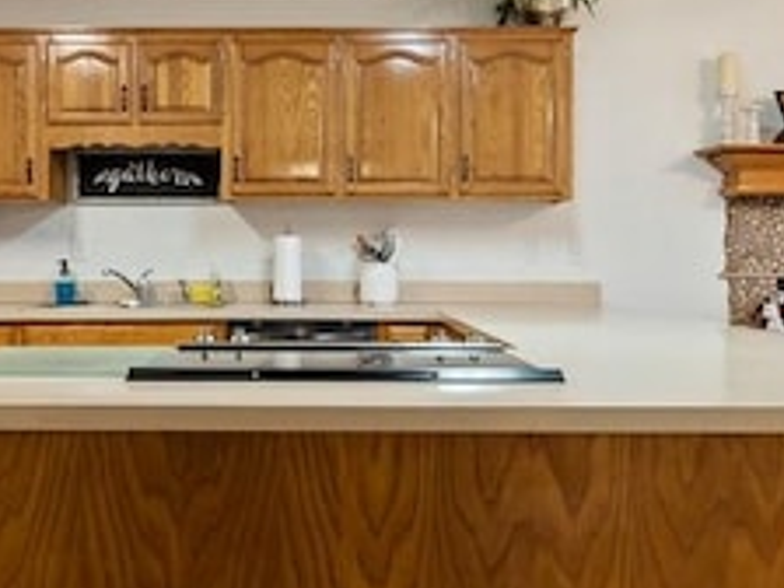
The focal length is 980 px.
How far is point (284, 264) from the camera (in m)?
4.305
